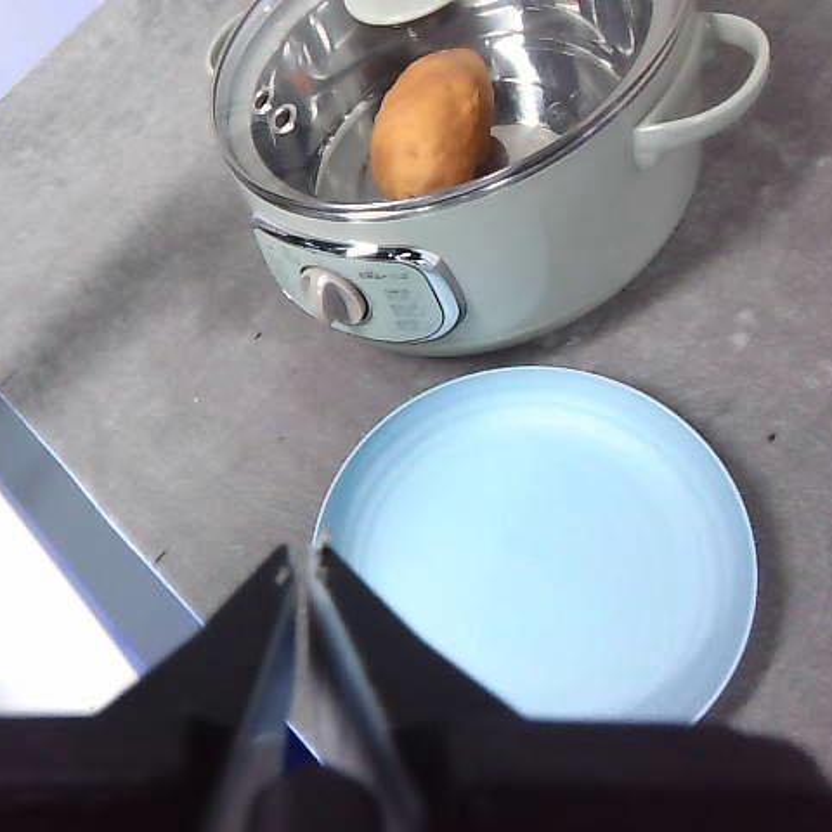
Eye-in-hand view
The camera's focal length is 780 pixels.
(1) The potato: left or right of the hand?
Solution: right
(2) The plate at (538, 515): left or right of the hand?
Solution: right
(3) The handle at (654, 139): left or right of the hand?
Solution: right
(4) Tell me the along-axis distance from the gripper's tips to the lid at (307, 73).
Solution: approx. 394 mm
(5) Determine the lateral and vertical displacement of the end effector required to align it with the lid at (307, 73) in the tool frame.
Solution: right: 3 mm, up: 92 mm
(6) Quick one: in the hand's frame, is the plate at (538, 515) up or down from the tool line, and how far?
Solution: down: 115 mm
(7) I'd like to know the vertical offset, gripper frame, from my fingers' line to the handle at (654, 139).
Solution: up: 60 mm
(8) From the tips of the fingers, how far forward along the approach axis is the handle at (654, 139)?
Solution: approx. 235 mm
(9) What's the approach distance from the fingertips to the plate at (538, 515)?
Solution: approx. 227 mm
